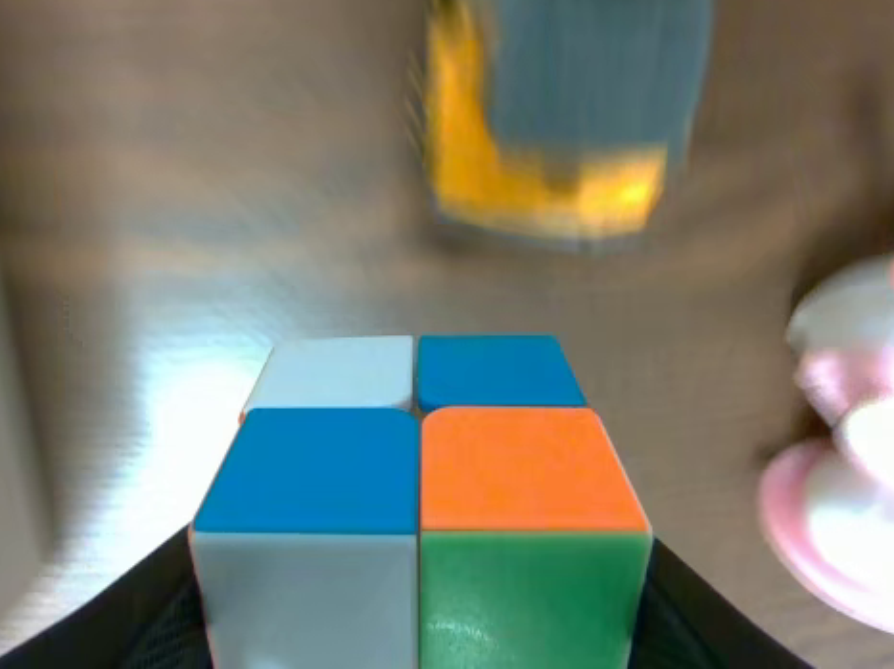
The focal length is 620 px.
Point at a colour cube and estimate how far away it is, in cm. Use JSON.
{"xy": [424, 533], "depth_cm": 6.7}
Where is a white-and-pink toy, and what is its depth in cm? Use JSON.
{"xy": [893, 531], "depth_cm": 17.1}
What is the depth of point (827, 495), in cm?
18.6
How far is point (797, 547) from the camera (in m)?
0.188
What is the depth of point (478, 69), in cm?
12.1
